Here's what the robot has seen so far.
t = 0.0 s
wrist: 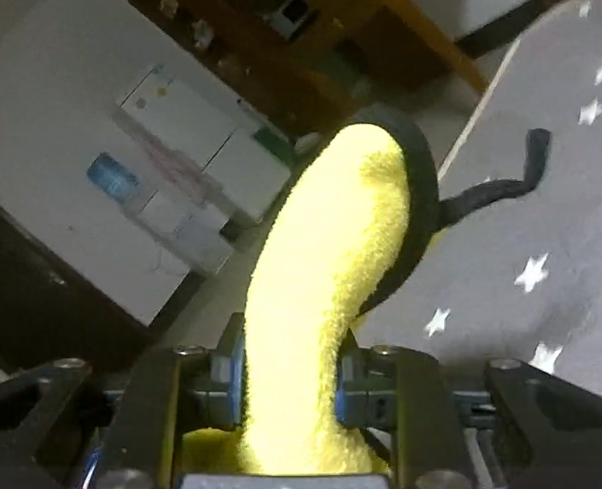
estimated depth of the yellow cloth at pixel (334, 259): 0.4 ft
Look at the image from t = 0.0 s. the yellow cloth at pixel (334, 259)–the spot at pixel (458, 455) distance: 0.2 ft
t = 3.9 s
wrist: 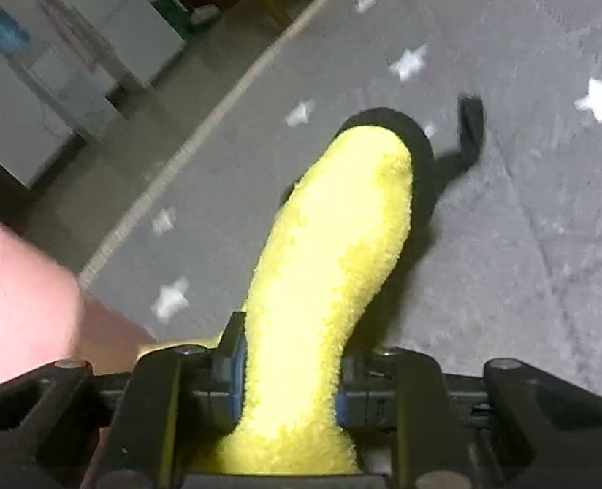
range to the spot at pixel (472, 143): 0.7 ft
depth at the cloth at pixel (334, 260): 0.4 ft
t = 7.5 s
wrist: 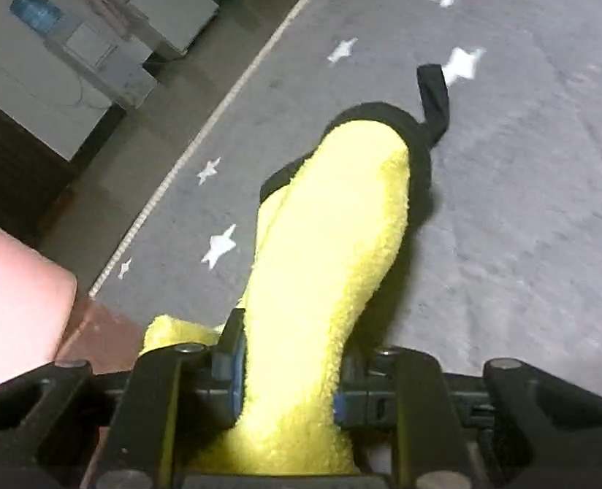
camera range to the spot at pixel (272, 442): 0.3 ft
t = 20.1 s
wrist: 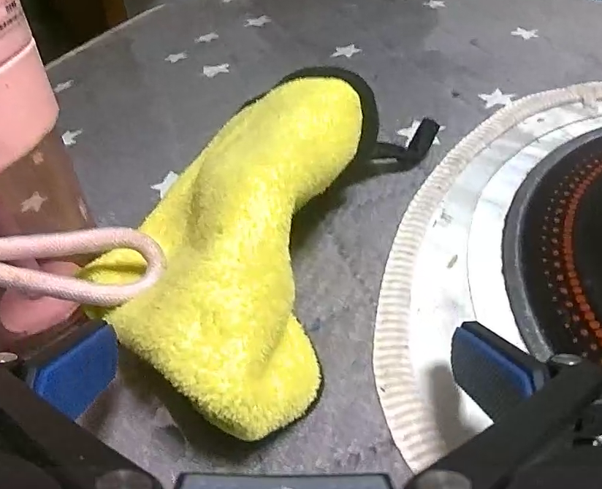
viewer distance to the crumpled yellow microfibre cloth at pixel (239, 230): 0.5 ft
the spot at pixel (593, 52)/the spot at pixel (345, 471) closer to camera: the spot at pixel (345, 471)
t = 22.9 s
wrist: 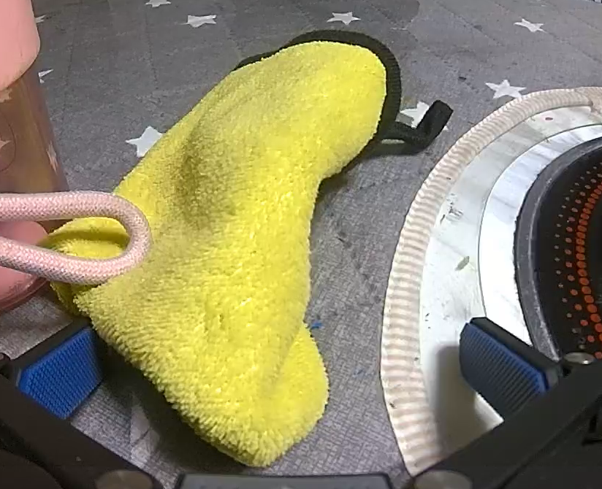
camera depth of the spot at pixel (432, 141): 0.8 ft
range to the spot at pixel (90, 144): 0.8 ft
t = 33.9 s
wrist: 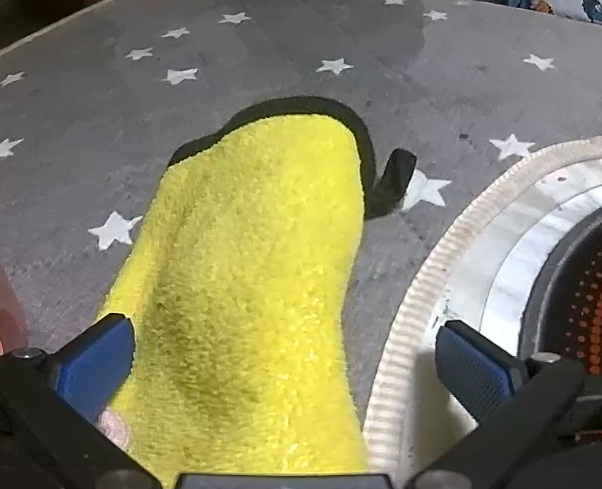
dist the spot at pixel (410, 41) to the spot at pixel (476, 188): 0.6 ft
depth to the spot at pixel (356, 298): 0.6 ft
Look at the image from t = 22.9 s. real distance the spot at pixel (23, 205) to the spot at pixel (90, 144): 0.4 ft
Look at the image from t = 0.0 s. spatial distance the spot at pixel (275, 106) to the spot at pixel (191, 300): 5.6 ft
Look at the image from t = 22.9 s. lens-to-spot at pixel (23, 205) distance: 0.4 ft
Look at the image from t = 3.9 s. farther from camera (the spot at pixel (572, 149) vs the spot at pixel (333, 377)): the spot at pixel (572, 149)
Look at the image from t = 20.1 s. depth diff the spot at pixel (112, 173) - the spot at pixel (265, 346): 0.5 ft
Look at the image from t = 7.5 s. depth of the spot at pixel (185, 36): 12.4 ft
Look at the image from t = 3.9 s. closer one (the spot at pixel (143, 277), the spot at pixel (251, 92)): the spot at pixel (143, 277)
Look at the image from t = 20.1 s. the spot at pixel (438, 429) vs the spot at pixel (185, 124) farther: the spot at pixel (185, 124)
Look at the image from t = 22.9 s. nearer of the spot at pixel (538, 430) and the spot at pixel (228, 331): the spot at pixel (538, 430)
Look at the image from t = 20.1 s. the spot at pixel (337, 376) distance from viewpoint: 0.5 ft
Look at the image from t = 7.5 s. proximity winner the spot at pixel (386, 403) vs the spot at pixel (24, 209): the spot at pixel (386, 403)
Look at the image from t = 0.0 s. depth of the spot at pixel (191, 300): 13.8 ft
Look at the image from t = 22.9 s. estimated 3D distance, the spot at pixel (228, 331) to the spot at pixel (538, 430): 0.2 ft
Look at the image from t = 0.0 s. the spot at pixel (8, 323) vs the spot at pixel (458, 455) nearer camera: the spot at pixel (458, 455)
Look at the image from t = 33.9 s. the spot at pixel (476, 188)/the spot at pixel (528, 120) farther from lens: the spot at pixel (528, 120)
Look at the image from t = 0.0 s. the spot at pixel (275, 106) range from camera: 14.2 ft
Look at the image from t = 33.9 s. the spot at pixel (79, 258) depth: 0.7 ft
